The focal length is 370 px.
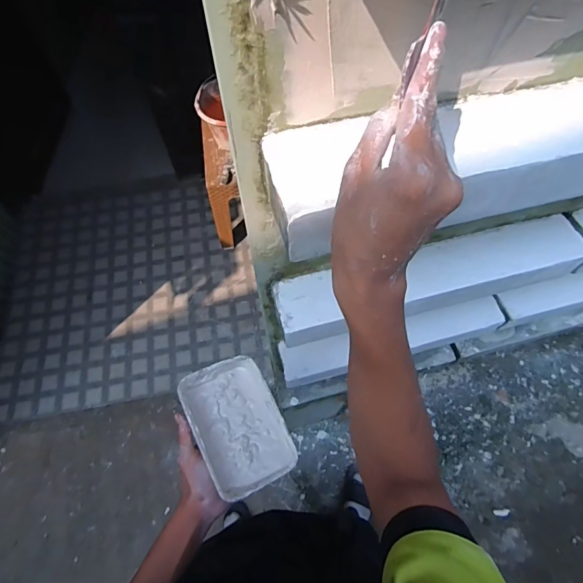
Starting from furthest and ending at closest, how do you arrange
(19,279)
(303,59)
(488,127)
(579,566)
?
(19,279), (579,566), (488,127), (303,59)

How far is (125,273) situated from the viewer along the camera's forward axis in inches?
75.59

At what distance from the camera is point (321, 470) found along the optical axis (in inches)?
56.49

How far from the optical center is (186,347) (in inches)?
67.46

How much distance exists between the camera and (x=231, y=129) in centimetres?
33.8

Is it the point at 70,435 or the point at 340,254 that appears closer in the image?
the point at 340,254

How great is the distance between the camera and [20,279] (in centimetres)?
184.7

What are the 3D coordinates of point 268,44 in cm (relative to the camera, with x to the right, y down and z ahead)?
(-1.7, -18.4, 27.4)

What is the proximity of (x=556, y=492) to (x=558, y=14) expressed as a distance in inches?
67.15

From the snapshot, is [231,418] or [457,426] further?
[457,426]

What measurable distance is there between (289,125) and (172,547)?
498 millimetres

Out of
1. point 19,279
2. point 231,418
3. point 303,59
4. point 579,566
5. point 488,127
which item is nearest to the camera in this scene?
point 303,59

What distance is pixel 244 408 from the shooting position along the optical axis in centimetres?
53.0

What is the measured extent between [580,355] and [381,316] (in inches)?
74.42

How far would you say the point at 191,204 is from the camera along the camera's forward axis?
7.200ft

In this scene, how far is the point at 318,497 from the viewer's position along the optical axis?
1.407 meters

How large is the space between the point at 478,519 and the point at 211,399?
4.460ft

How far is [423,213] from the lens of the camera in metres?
0.212

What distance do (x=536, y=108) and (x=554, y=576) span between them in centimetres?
165.6

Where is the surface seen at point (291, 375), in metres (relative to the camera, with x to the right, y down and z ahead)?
(0.001, 0.185, 0.814)

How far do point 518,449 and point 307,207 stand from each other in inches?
65.46

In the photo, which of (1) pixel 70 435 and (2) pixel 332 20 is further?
(1) pixel 70 435

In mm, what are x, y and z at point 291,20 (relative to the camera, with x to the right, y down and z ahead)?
(0, -193, 263)
